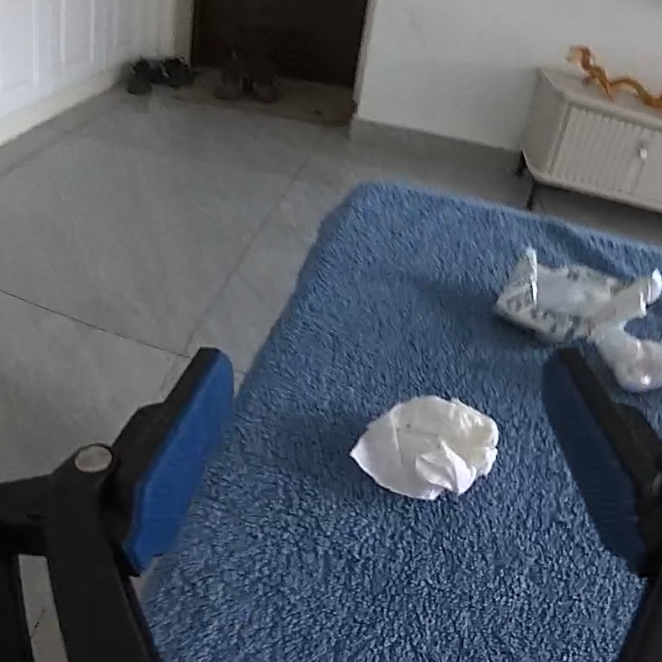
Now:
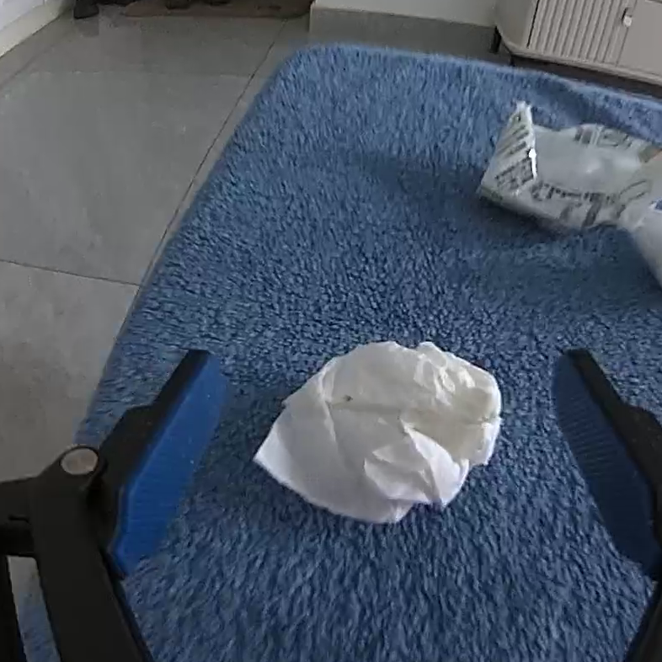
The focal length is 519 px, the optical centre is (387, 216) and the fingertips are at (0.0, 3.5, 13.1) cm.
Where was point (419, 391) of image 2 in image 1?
[450, 424]
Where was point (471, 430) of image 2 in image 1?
[479, 450]
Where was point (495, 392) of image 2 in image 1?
[495, 430]
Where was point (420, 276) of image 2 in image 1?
[450, 363]
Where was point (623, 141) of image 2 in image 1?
[602, 279]
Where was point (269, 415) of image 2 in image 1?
[352, 437]
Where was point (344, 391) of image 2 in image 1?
[405, 421]
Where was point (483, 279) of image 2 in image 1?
[492, 368]
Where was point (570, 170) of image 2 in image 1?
[561, 299]
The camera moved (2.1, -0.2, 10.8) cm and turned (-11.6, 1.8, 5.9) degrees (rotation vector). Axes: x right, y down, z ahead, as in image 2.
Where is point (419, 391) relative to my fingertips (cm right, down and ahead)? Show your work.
Same point in image 1: (450, 424)
Lens distortion: too large to triangulate
Depth by eye ~ 13.8 cm
Right of the camera ~ 0.9 cm
Down from the camera ~ 4.9 cm
Offset = (right, down, depth) - fingertips = (0.9, 4.9, 13.8) - (0.0, 3.5, 13.1) = (0.9, 1.4, 0.7) cm
Between the fingers? maybe
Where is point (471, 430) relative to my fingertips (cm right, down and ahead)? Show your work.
Same point in image 1: (479, 450)
Lens distortion: too large to triangulate
Depth by eye ~ 13.6 cm
Right of the camera ~ 2.4 cm
Down from the camera ~ 6.0 cm
Offset = (right, down, depth) - fingertips = (2.4, 6.0, 13.6) - (0.0, 3.5, 13.1) = (2.4, 2.5, 0.5) cm
Between the fingers? no
